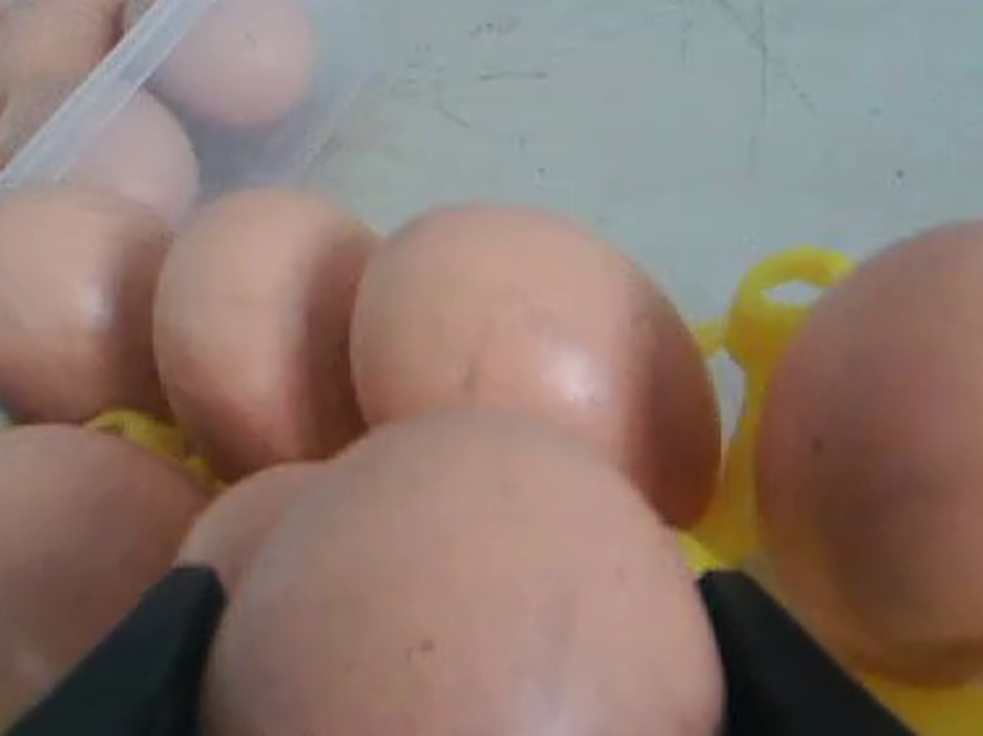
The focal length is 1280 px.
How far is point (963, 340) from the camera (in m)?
0.125
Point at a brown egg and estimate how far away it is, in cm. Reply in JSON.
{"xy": [979, 428], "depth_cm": 12.2}
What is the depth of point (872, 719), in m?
0.090
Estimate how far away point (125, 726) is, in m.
0.088
